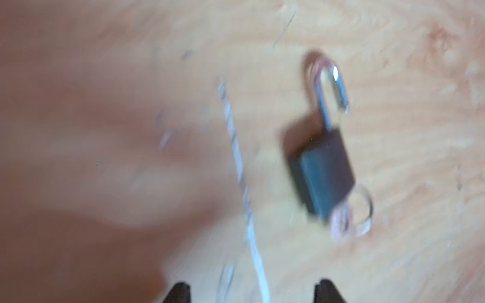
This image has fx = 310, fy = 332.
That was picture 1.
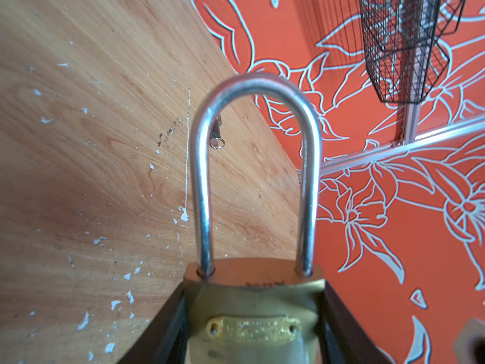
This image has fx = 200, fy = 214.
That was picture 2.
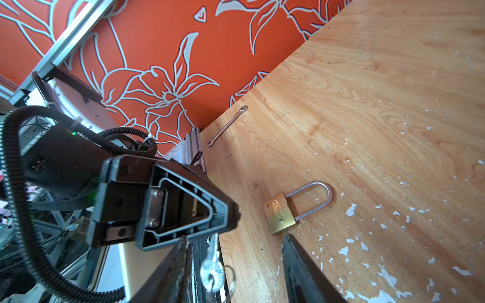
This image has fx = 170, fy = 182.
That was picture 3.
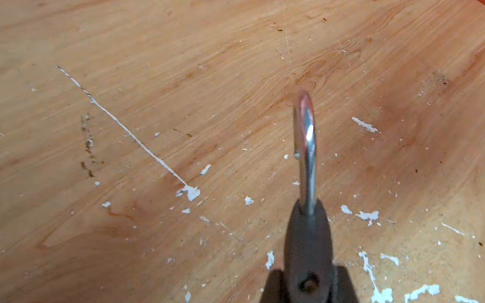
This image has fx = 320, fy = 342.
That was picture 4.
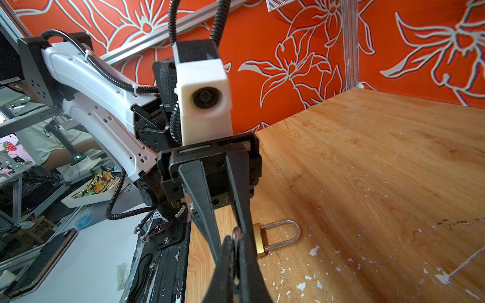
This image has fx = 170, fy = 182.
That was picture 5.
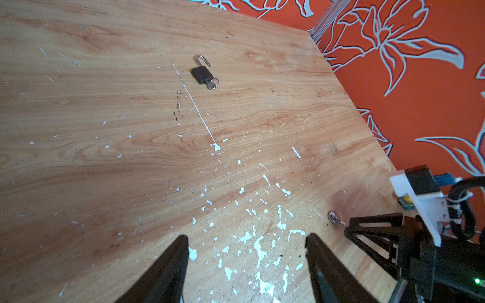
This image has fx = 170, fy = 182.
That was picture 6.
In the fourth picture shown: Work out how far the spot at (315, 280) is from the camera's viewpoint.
0.083m
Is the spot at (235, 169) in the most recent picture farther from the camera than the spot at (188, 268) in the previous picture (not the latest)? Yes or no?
No
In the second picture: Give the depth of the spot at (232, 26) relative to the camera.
0.420m
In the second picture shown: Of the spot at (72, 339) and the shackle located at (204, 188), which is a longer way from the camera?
The spot at (72, 339)
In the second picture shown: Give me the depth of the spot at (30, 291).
0.115m
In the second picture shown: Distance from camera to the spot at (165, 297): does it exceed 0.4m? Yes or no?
No
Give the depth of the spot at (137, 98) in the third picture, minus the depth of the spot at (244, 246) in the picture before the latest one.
0.505m
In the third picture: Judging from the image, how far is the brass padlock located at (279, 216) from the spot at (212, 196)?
0.208m
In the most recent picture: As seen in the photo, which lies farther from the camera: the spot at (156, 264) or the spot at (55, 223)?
The spot at (55, 223)
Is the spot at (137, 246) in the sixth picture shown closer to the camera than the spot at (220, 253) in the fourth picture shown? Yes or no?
Yes
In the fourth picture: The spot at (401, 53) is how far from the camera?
0.374m
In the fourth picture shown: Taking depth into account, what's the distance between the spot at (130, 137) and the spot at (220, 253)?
0.119m
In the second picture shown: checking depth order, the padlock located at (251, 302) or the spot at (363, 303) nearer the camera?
The padlock located at (251, 302)
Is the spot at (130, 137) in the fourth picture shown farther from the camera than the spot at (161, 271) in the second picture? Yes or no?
Yes
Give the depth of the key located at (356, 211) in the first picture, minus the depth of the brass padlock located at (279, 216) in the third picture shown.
-0.119m
